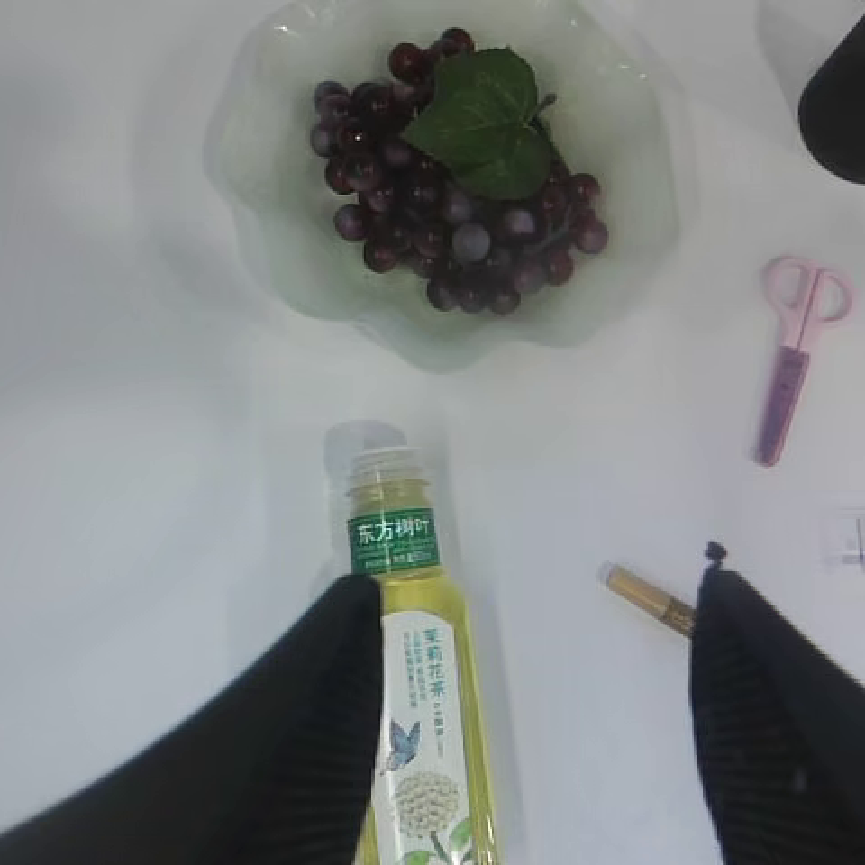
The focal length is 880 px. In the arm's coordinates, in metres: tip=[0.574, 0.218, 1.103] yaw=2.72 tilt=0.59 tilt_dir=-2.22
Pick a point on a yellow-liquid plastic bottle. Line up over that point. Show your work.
Yellow-liquid plastic bottle: at (427, 819)
Where the gripper would land: (434, 599)
Offset right in the picture ≈ 0.000 m
Offset up in the picture ≈ -0.089 m
Picture right, in the arm's axes = (cos(yaw), sin(yaw)) = (cos(2.72), sin(2.72)) = (-0.912, 0.409)
Picture up, in the arm's axes = (-sin(yaw), cos(yaw)) = (-0.409, -0.912)
Move = offset right × picture right + offset up × picture up = 0.000 × (-0.912, 0.409) + (-0.089) × (-0.409, -0.912) = (0.036, 0.081) m
New position = tip + move = (0.574, 0.218) + (0.036, 0.081) = (0.610, 0.299) m
Distance to move = √(0.036² + 0.081²) = 0.089 m
Lined up to begin with (within 0.02 m)? 0.089 ≥ 0.02, so no
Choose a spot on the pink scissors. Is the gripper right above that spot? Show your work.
Pink scissors: at (804, 310)
Where the gripper would land: (434, 599)
Offset right in the picture ≈ 0.208 m
Offset up in the picture ≈ 0.164 m
Picture right, in the arm's axes = (cos(yaw), sin(yaw)) = (cos(2.72), sin(2.72)) = (-0.912, 0.409)
Picture up, in the arm's axes = (-sin(yaw), cos(yaw)) = (-0.409, -0.912)
Move = offset right × picture right + offset up × picture up = 0.208 × (-0.912, 0.409) + 0.164 × (-0.409, -0.912) = (-0.257, -0.064) m
New position = tip + move = (0.574, 0.218) + (-0.257, -0.064) = (0.317, 0.154) m
Distance to move = √((-0.257)² + (-0.064)²) = 0.265 m
Lined up (within 0.02 m)? 0.265 ≥ 0.02, so no
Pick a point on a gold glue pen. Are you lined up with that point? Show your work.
Gold glue pen: at (620, 581)
Where the gripper would land: (434, 599)
Offset right in the picture ≈ 0.098 m
Offset up in the picture ≈ 0.010 m
Picture right, in the arm's axes = (cos(yaw), sin(yaw)) = (cos(2.72), sin(2.72)) = (-0.912, 0.409)
Picture up, in the arm's axes = (-sin(yaw), cos(yaw)) = (-0.409, -0.912)
Move = offset right × picture right + offset up × picture up = 0.098 × (-0.912, 0.409) + 0.010 × (-0.409, -0.912) = (-0.093, 0.031) m
New position = tip + move = (0.574, 0.218) + (-0.093, 0.031) = (0.481, 0.249) m
Distance to move = √((-0.093)² + 0.031²) = 0.098 m
Lined up (within 0.02 m)? 0.098 ≥ 0.02, so no
